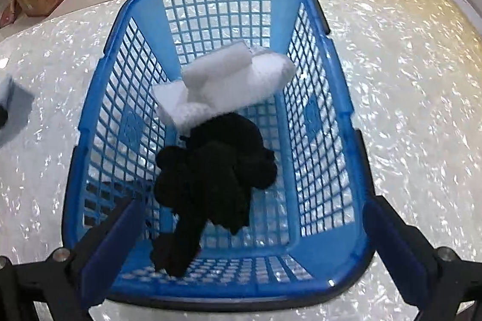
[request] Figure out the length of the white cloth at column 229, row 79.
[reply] Roughly 5.0 inches at its longest.
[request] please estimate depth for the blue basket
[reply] 10.1 inches or so.
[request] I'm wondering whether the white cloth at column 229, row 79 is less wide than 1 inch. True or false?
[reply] False
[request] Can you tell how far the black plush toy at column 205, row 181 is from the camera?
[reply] The camera is 6.9 inches from the black plush toy at column 205, row 181.
